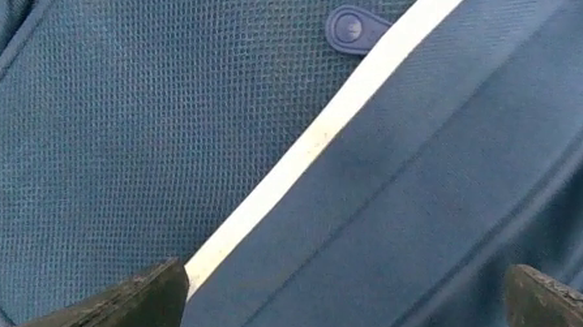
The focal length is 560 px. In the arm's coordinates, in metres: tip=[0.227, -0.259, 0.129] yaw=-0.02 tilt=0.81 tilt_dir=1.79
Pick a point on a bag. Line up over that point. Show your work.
Bag: at (356, 95)
Where the gripper would land: (353, 264)
Gap right in the picture ≈ 0.000 m
Gap up in the picture ≈ 0.050 m
Picture right, in the arm's axes = (cos(yaw), sin(yaw)) = (cos(-0.02), sin(-0.02)) = (1.000, -0.020)
Picture up, in the arm's axes = (-sin(yaw), cos(yaw)) = (0.020, 1.000)
Move = gap right * picture right + gap up * picture up = 0.000 * (1.000, -0.020) + 0.050 * (0.020, 1.000) = (0.001, 0.050) m
New position = tip + move = (0.227, -0.259) + (0.001, 0.050) = (0.228, -0.209) m
Length of the move = sqrt(0.001^2 + 0.050^2) = 0.050 m
Lined up already (within 0.02 m)? 0.050 >= 0.02, so no
